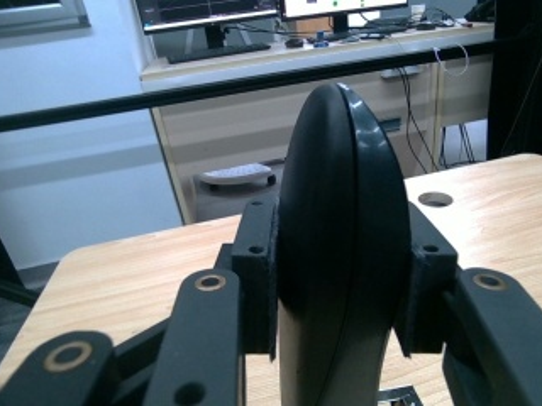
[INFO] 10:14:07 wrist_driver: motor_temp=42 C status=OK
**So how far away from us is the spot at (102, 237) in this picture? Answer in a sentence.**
It's 1.52m away.

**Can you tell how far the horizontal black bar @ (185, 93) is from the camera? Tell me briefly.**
Estimated at 1.09m.

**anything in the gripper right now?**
Yes, it's holding a dark, rounded object with a lighter lower part between its jaws.

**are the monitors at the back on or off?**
on

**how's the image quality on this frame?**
It's a bit soft and grainy, but bright enough to make out the main objects.

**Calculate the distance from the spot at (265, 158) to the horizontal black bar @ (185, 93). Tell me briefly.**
Estimated: 0.60m.

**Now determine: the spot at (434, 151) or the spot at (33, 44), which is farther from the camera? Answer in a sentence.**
That's the spot at (434, 151).

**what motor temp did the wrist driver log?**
42 C

